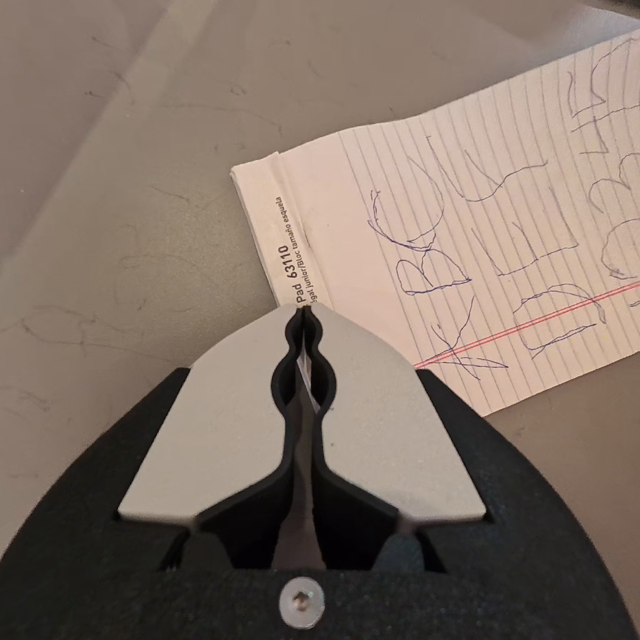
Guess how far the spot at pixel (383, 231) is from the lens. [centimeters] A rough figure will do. Approx. 16 centimeters.
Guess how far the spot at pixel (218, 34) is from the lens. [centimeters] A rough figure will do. Approx. 17 centimeters.
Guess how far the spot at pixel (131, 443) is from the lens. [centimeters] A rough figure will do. Approx. 7 centimeters.
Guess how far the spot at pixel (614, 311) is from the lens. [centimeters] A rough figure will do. Approx. 17 centimeters.
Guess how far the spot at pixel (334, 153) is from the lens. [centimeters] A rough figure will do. Approx. 16 centimeters.
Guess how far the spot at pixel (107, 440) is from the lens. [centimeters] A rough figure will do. Approx. 7 centimeters.
